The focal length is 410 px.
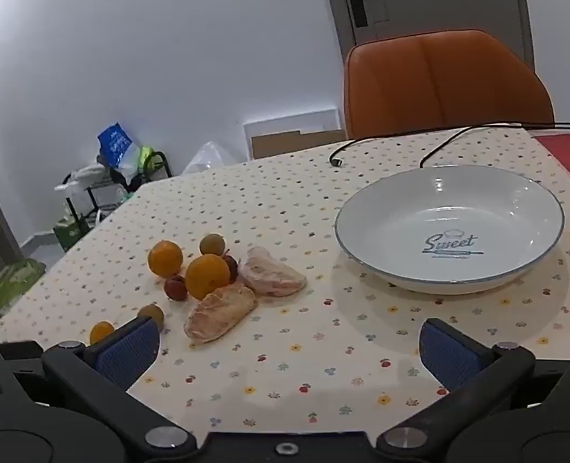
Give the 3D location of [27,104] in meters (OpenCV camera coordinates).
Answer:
(-1.603, -0.779, 2.077)

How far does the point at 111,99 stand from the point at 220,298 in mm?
2015

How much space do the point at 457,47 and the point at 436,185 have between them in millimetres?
525

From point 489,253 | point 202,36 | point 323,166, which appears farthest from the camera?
point 202,36

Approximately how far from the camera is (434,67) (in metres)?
0.768

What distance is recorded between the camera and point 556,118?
1.382 metres

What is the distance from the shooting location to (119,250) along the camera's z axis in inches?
20.48

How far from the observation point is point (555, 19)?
45.19 inches

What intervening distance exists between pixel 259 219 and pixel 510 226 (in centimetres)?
29.1

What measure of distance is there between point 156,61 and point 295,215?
5.628ft

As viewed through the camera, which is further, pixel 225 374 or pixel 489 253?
pixel 489 253

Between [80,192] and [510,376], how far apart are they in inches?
98.35

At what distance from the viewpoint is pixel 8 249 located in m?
2.403

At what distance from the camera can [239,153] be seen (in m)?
2.001

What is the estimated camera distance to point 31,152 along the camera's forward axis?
224.5cm

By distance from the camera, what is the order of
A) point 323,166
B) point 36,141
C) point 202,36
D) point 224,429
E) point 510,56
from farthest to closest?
1. point 36,141
2. point 202,36
3. point 510,56
4. point 323,166
5. point 224,429

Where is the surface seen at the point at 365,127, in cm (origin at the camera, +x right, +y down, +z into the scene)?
(14.4, -18.6, 70.5)

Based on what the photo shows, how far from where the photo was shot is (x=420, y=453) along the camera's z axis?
2.08 inches

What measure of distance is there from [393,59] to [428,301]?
607 mm

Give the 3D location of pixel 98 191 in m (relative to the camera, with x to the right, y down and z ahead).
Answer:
(-1.107, -0.234, 2.232)

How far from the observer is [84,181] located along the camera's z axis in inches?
80.04

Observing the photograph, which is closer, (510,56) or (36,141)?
(510,56)
